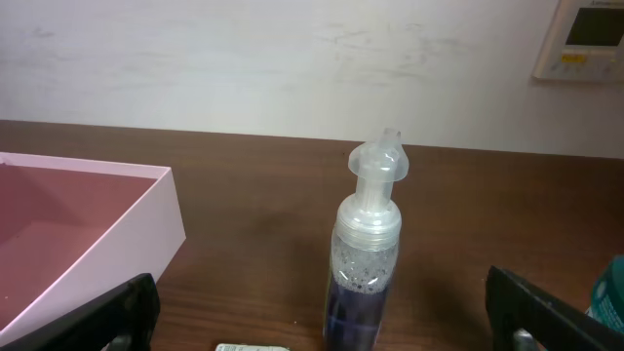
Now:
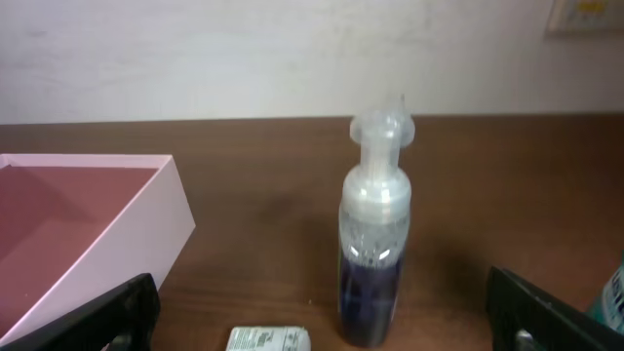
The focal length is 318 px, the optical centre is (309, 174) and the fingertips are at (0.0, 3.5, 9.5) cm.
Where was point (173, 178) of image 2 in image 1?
[169, 190]
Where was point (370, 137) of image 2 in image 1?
[367, 170]
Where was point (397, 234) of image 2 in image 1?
[385, 262]
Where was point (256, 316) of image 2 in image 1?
[241, 333]
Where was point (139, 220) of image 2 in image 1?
[135, 229]
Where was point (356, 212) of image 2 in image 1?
[348, 238]
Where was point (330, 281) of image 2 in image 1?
[316, 302]
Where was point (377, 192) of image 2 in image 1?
[370, 221]
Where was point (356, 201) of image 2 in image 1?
[349, 228]
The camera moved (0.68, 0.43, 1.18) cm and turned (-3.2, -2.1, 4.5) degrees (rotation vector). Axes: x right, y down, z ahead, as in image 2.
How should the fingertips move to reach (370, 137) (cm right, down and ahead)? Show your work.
In image 1: (367, 170)
Lens distortion: small
Without the rotation = (367, 170) rotated by (3.2, 2.1, -4.5) degrees = (378, 147)
Shift in y = 147 - 137 = 10 px
Pixels from centre = 147 - 174 = -27 px
Depth = (focal length * move down - pixels from centre * move ahead) / shift = (318 * 0.43 - (-27) * 1.18) / 10 = (136.74 - (-31.86)) / 10 = 168.6 / 10 = 16.9 cm
Right of the camera = (x - centre x) * depth / focal length = (370 - 309) * 16.9 / 318 = 3.2 cm
Down from the camera = (y - centre y) * depth / focal length = (137 - 174) * 16.9 / 318 = -2.0 cm
From the fingertips = (right, down, depth) - fingertips = (3.2, -2.0, 16.9) - (0.0, 3.5, 9.5) = (3.2, -5.5, 7.4) cm
Between the fingers? no
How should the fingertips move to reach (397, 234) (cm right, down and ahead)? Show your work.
In image 1: (385, 262)
Lens distortion: small
Without the rotation = (385, 262) rotated by (3.2, 2.1, -4.5) degrees = (402, 237)
Shift in x = 402 - 397 = 5 px, too small to triangulate
Estimated depth ≈ 18.5 cm
Right of the camera = (x - centre x) * depth / focal length = (397 - 309) * 18.5 / 318 = 5.1 cm
Down from the camera = (y - centre y) * depth / focal length = (234 - 174) * 18.5 / 318 = 3.5 cm
From the fingertips = (right, down, depth) - fingertips = (5.1, 3.5, 18.5) - (0.0, 3.5, 9.5) = (5.1, 0.0, 9.0) cm
Between the fingers? no
